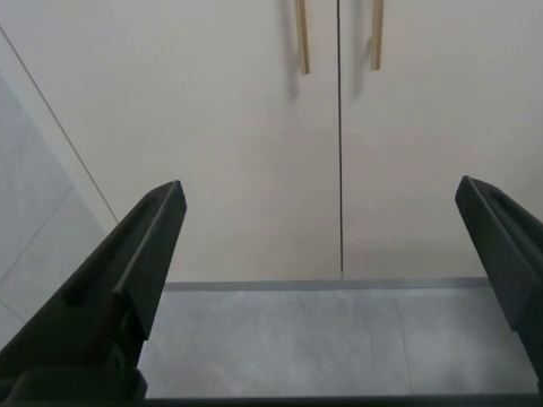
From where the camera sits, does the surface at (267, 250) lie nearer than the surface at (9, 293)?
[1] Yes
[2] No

[2] No

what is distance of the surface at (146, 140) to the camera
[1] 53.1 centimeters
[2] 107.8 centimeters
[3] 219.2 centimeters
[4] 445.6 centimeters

[1] 53.1 centimeters

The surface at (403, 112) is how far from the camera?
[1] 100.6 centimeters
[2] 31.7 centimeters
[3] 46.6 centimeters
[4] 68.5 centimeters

[3] 46.6 centimeters

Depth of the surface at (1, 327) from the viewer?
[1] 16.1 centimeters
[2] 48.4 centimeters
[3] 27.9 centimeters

[2] 48.4 centimeters

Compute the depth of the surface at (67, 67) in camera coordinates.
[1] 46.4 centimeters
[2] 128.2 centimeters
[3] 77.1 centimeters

[1] 46.4 centimeters

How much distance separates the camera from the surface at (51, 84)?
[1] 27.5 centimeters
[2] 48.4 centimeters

[2] 48.4 centimeters

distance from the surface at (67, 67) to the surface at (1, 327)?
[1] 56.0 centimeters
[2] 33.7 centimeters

[2] 33.7 centimeters

